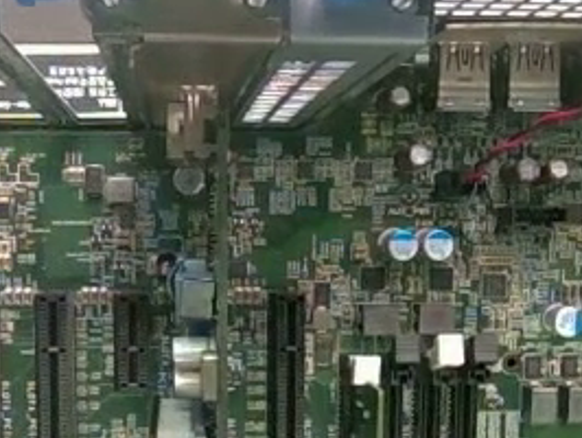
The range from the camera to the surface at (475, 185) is 23.7 centimetres.
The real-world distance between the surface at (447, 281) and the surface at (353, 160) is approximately 4.1 centimetres.
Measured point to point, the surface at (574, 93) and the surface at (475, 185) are 3.3 centimetres apart.
